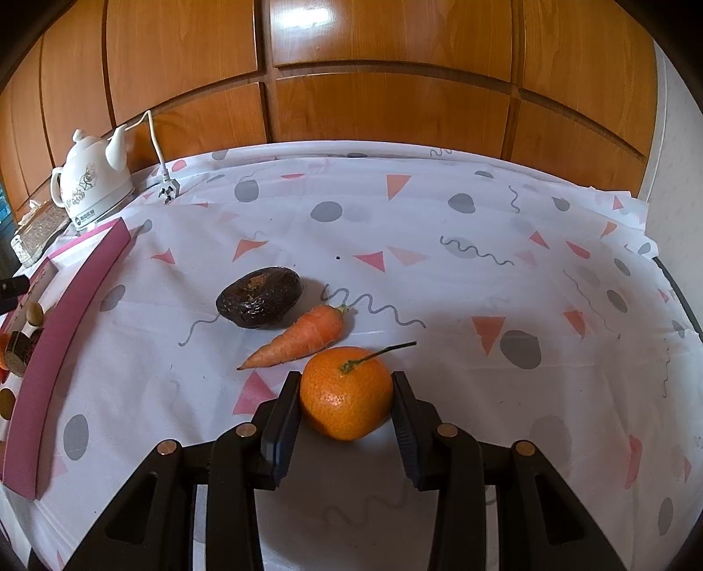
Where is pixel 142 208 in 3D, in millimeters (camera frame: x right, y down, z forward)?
(-253, -122, 252)

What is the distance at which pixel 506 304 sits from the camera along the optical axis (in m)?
0.16

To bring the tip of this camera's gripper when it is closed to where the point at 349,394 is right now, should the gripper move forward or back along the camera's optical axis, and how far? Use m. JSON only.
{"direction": "back", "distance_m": 0.036}

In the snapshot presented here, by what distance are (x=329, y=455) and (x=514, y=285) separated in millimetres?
170

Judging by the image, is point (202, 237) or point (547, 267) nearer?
point (547, 267)

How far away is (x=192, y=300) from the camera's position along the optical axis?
16.5cm

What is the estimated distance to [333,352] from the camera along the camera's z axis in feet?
0.36

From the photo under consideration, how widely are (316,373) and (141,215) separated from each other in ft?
1.01

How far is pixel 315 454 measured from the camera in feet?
0.33

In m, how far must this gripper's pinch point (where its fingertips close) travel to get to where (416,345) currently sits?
0.04

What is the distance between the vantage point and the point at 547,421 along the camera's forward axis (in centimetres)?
10.0

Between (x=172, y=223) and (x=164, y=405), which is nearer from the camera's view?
(x=164, y=405)

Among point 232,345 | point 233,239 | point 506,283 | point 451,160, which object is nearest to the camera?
point 232,345

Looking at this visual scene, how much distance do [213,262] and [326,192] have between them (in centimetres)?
13.3

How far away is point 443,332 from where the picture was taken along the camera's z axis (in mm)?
145

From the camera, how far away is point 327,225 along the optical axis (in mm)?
229

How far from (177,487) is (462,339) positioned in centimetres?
14.7

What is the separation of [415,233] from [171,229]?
9.45 inches

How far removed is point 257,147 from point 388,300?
338 mm

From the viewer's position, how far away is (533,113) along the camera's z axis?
0.26 metres

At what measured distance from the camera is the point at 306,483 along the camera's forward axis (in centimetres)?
9.1

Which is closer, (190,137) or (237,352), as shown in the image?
(237,352)

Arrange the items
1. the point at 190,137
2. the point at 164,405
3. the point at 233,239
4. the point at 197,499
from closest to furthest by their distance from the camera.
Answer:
the point at 197,499 → the point at 164,405 → the point at 233,239 → the point at 190,137

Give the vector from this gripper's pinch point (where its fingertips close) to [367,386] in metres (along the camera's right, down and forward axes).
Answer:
(0.007, -0.007, -0.033)

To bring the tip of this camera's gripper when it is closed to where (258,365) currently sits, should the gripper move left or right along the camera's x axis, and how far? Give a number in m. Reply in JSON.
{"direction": "left", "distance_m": 0.045}

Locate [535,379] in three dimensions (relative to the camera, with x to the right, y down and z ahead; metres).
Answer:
(0.105, 0.041, 0.118)

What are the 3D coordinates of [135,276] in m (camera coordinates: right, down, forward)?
(-0.180, -0.025, 0.181)
